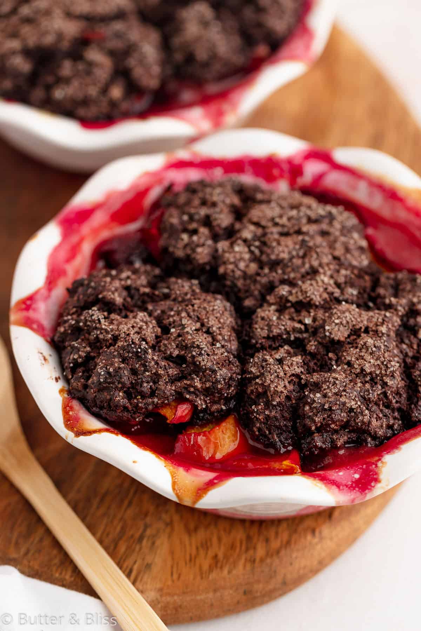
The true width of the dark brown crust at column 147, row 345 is 55 millimeters.
